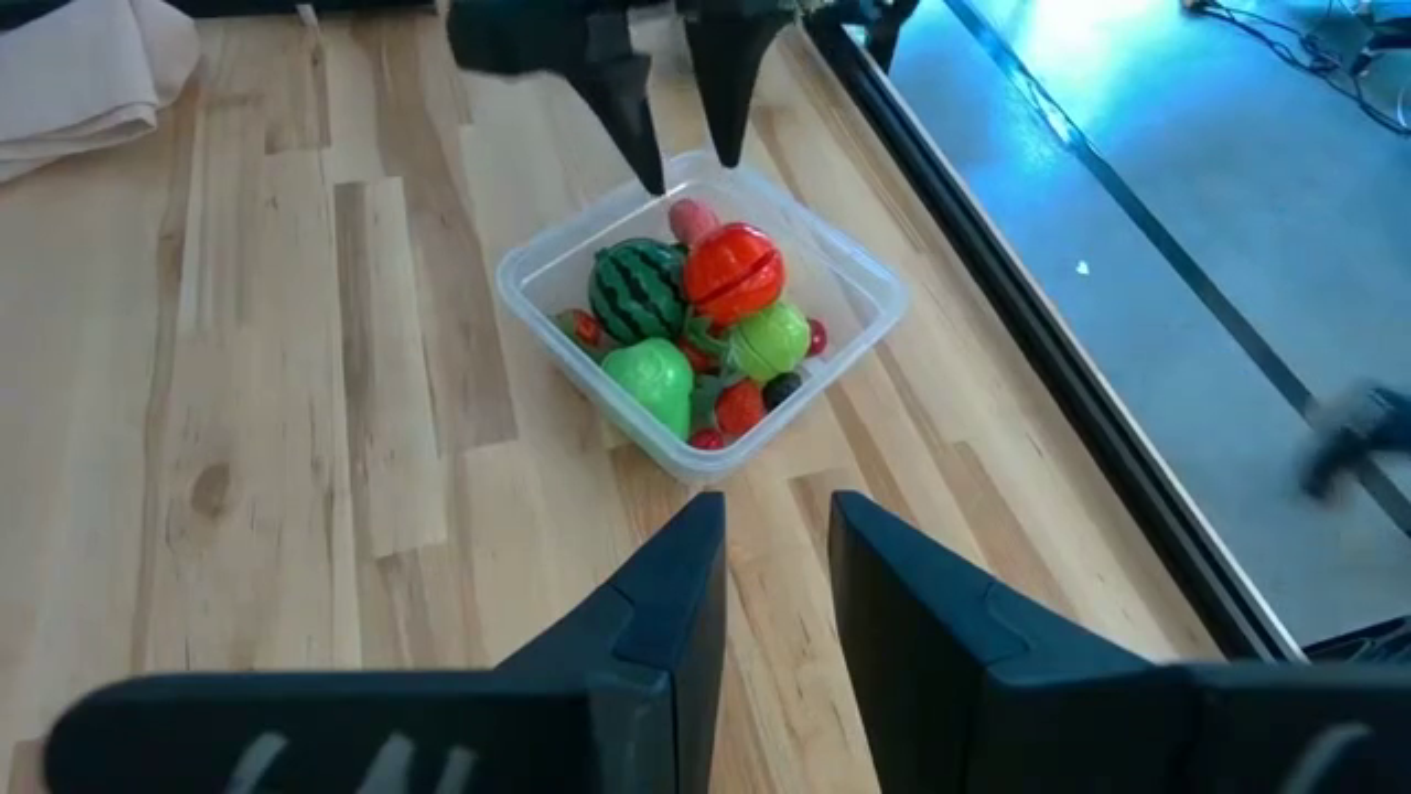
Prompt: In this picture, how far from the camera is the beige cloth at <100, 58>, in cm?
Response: 46.6 cm, roughly.

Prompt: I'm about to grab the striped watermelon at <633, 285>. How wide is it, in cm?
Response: 5.3 cm wide.

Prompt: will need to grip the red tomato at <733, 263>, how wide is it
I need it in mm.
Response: Something like 54 mm.

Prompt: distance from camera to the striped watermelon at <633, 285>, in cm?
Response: 39.3 cm from the camera.

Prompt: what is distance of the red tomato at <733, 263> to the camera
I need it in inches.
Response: It's 14.8 in away.

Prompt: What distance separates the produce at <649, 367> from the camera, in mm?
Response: Maybe 373 mm.

